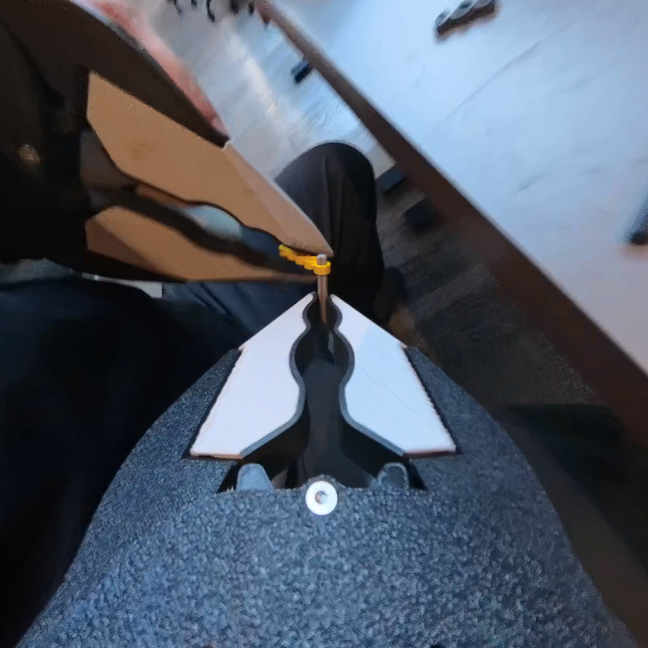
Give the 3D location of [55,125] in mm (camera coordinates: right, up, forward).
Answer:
(-89, 66, 91)

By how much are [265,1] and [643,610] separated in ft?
1.466

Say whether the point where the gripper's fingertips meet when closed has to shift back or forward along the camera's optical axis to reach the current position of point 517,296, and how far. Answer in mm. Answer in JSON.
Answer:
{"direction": "back", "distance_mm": 58}

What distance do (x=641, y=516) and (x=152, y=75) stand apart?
263mm

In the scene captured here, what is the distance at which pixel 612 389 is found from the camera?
0.239ft

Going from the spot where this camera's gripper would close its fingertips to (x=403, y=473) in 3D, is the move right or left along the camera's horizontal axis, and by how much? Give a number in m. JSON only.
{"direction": "right", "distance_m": 0.018}

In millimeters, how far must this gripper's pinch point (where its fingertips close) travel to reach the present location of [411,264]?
744

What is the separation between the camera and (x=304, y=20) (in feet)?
0.572

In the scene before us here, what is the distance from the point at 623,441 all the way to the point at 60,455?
0.291 metres

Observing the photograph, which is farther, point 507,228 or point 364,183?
point 364,183

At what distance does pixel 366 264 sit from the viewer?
36.3 cm

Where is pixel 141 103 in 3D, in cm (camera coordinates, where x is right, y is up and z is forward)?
(-5.9, 7.1, 8.8)

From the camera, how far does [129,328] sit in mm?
205

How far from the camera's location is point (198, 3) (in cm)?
280.2

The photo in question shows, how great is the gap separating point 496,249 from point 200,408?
0.338 feet

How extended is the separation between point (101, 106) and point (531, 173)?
0.446ft

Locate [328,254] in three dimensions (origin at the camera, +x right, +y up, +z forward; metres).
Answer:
(0.002, 0.035, 0.136)

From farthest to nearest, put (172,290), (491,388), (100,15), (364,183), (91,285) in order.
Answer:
(491,388) → (364,183) → (172,290) → (91,285) → (100,15)

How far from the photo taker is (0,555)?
0.115m

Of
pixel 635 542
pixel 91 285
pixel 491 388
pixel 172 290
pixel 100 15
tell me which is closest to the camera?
pixel 100 15

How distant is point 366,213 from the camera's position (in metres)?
0.348

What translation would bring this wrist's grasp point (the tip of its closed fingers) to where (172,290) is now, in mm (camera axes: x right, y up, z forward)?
(-168, 23, 149)

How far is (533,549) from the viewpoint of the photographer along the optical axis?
0.048 meters

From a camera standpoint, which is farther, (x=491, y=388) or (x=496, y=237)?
(x=491, y=388)

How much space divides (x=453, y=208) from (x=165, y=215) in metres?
0.118

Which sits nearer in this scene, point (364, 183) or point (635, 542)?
point (635, 542)

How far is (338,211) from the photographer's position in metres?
0.323
